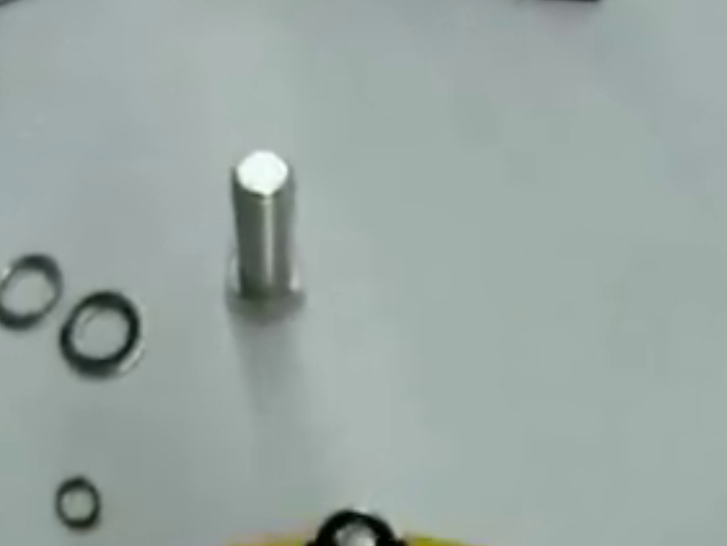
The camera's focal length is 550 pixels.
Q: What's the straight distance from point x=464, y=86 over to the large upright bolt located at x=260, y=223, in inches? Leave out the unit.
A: 7.4
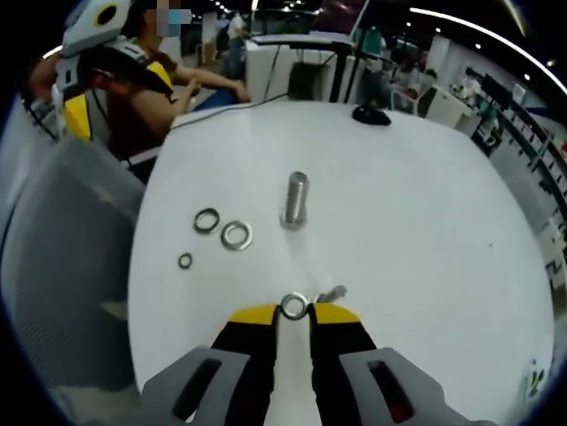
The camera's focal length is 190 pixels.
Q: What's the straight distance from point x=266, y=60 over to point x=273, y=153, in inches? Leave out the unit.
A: 71.0
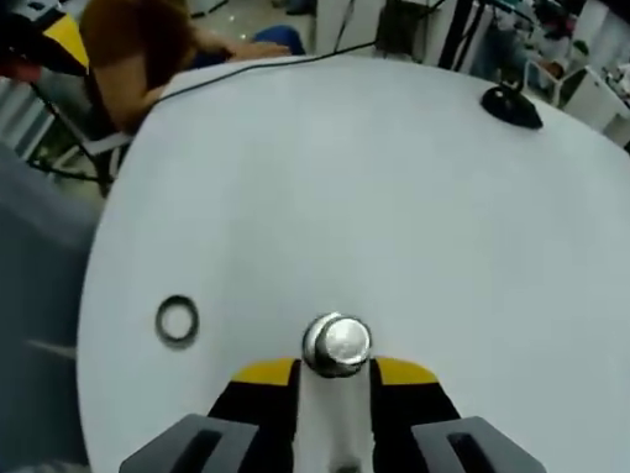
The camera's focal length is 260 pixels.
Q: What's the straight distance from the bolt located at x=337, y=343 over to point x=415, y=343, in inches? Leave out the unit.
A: 3.3
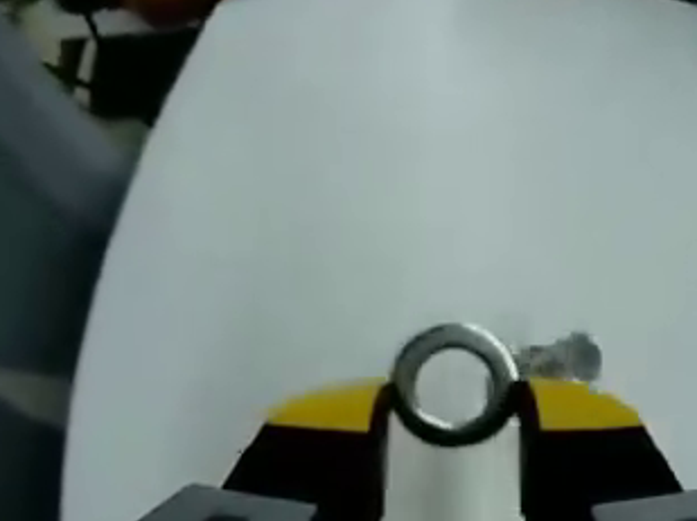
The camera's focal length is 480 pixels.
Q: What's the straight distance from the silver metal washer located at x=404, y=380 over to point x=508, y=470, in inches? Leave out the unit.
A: 3.5
